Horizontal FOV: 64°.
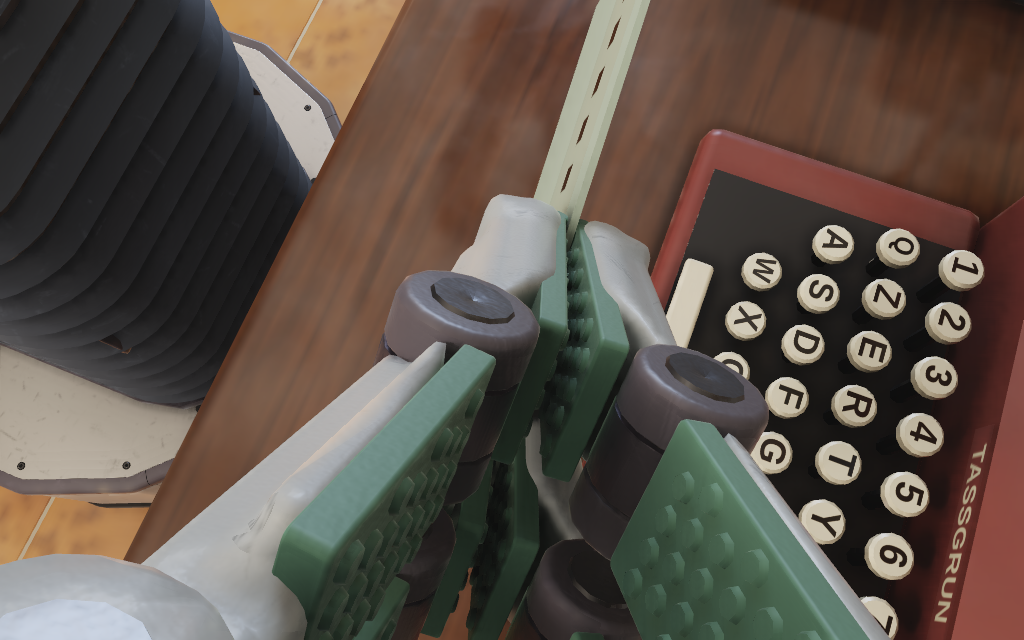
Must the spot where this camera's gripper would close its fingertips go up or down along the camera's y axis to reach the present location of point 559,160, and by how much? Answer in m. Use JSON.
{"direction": "up", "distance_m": 0.045}

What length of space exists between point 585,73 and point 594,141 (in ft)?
0.19

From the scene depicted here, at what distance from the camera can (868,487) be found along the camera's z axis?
32.6cm

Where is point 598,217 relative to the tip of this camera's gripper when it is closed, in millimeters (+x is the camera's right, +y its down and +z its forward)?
(40, -59, 259)

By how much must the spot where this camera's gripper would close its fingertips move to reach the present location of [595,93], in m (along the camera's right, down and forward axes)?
(0.014, -0.052, 0.020)

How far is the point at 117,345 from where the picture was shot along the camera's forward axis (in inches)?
26.33

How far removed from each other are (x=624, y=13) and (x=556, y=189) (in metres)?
0.04

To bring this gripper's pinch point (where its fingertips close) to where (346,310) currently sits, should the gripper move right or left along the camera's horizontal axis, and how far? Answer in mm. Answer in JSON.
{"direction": "left", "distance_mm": 77}

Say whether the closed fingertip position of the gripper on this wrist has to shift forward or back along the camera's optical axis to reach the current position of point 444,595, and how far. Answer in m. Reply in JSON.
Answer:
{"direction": "back", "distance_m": 0.021}

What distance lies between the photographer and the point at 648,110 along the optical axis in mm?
403

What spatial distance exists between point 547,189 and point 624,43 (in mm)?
50

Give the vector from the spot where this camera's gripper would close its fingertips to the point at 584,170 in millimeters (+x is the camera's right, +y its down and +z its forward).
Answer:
(11, -35, 2)

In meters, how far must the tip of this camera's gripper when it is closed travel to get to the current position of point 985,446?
0.23

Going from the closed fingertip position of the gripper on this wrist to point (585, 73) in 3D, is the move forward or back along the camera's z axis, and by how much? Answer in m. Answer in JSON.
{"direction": "forward", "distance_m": 0.052}

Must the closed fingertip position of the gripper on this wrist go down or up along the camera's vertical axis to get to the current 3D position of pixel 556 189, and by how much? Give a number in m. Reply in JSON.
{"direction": "up", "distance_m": 0.037}

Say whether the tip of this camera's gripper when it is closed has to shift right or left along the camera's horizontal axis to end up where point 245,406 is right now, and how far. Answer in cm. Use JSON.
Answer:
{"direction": "left", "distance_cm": 12.0}

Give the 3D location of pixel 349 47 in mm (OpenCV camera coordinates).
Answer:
(-258, -433, 1301)

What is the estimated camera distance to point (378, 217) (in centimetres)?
38.9

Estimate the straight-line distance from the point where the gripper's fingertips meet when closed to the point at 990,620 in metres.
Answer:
0.22

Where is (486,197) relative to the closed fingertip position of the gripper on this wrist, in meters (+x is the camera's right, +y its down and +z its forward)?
(-0.013, -0.069, 0.262)
